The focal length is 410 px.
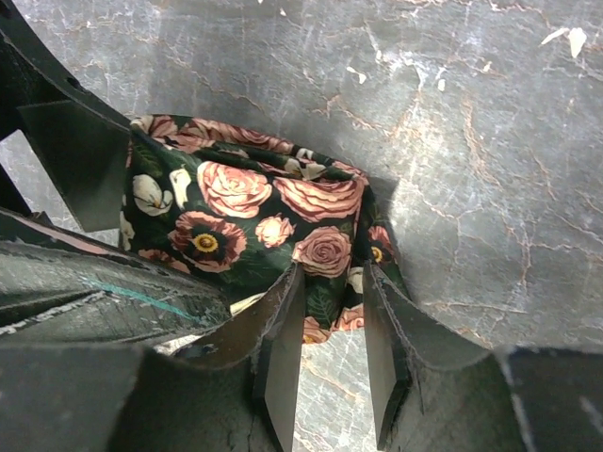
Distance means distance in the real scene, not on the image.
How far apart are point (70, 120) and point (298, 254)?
106 millimetres

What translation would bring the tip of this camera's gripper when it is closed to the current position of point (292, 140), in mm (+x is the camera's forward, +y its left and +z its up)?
(28, 16, 54)

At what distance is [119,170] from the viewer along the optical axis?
7.09 inches

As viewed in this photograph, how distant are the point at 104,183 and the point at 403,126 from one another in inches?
5.09

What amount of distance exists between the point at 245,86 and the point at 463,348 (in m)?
0.154

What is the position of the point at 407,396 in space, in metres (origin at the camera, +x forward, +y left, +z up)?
(0.059, -0.016, -0.026)

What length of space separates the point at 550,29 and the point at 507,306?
0.303 ft

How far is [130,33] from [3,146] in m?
0.156

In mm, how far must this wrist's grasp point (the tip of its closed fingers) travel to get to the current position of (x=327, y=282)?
5

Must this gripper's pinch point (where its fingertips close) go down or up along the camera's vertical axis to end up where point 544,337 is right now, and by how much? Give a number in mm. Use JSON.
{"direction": "down", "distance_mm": 21}

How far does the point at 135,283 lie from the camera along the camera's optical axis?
0.120m

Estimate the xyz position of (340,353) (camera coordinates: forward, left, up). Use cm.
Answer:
(17.9, -1.8, -5.6)

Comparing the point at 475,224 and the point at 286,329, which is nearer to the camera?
the point at 286,329

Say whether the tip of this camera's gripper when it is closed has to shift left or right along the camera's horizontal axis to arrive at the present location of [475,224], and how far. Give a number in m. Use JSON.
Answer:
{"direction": "right", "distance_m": 0.050}

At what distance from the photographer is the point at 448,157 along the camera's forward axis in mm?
143

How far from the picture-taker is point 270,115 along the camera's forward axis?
18.2cm

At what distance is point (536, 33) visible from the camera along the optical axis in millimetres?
123

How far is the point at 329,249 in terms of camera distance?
0.469 ft

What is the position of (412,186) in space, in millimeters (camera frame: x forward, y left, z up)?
(151, -42, 15)

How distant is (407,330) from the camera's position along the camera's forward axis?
84mm

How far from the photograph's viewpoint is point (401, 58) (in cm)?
14.7

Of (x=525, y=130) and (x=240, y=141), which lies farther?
(x=240, y=141)

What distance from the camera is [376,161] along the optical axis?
158 mm

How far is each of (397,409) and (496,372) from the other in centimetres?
3.9

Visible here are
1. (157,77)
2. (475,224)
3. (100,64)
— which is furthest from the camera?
(100,64)

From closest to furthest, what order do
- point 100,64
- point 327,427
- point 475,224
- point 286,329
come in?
point 286,329 < point 475,224 < point 327,427 < point 100,64

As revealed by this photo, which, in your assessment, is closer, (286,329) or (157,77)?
(286,329)
